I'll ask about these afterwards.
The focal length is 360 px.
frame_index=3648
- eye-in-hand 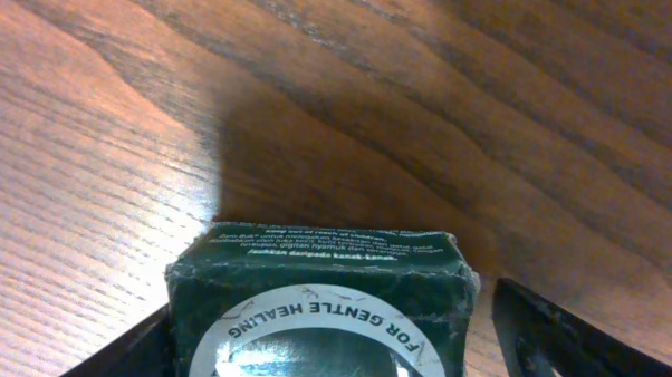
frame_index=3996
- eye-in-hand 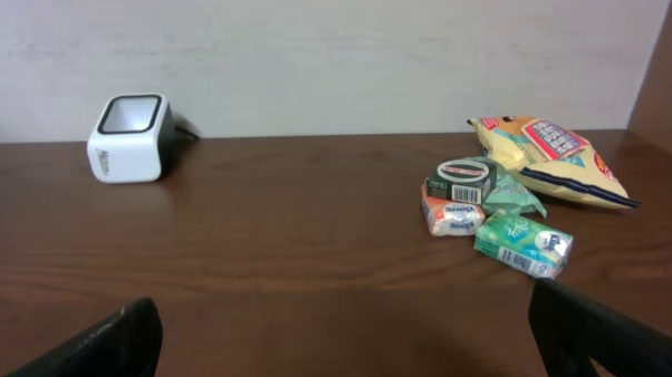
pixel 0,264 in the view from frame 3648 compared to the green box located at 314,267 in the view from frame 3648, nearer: the green box located at 314,267 in the view from frame 3648
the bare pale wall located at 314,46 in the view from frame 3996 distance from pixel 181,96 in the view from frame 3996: 0.229 meters
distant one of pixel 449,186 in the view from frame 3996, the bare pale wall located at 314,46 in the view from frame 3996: the bare pale wall located at 314,46 in the view from frame 3996
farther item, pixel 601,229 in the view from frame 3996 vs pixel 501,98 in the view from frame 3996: pixel 501,98 in the view from frame 3996
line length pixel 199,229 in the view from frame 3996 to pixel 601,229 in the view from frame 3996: 0.444 meters
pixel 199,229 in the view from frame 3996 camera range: 0.398 meters
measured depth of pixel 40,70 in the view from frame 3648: 0.089 meters
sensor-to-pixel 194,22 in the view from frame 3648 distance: 0.085 meters
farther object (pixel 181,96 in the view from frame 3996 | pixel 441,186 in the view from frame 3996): pixel 181,96 in the view from frame 3996
